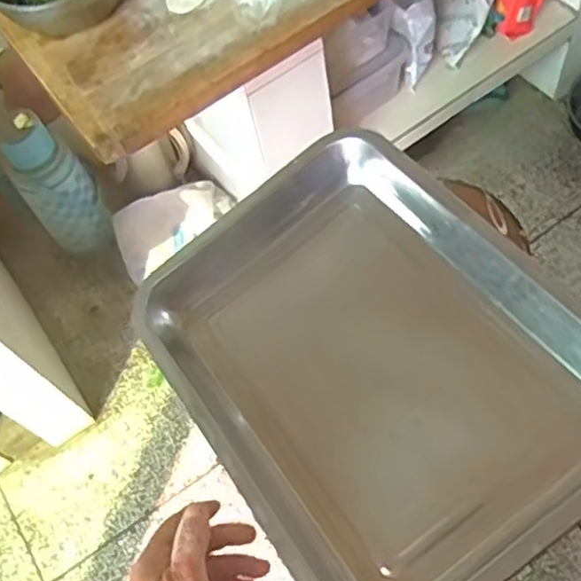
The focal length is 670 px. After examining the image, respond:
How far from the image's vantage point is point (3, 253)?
75.45 inches

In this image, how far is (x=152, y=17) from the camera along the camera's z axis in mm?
983

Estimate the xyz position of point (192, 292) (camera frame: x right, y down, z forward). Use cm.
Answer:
(-8.3, 0.2, 56.7)

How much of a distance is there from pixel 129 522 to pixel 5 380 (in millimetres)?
429

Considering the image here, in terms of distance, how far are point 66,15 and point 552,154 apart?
1261mm

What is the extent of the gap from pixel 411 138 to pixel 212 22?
0.705 m

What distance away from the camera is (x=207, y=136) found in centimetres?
157.5

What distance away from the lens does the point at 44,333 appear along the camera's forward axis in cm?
168.1

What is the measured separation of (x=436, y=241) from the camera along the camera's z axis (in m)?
0.536

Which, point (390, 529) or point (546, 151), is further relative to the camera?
point (546, 151)

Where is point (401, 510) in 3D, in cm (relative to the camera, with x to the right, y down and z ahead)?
(7.6, 15.2, 46.1)

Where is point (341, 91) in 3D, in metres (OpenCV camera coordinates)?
(0.096, -0.377, 1.292)

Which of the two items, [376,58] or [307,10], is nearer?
[307,10]

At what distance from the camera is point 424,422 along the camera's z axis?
48.1 cm

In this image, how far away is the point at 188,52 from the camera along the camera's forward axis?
924mm

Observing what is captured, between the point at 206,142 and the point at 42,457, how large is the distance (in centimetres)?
82.3

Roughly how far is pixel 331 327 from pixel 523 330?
0.476 ft

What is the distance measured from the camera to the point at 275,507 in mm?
448

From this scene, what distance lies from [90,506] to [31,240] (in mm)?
832

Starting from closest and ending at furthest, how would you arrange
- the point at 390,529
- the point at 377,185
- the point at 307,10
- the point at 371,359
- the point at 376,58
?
the point at 390,529
the point at 371,359
the point at 377,185
the point at 307,10
the point at 376,58

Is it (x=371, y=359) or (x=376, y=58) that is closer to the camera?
(x=371, y=359)

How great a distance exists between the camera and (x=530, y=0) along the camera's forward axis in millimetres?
1523

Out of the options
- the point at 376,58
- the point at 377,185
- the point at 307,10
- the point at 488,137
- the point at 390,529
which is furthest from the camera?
the point at 488,137
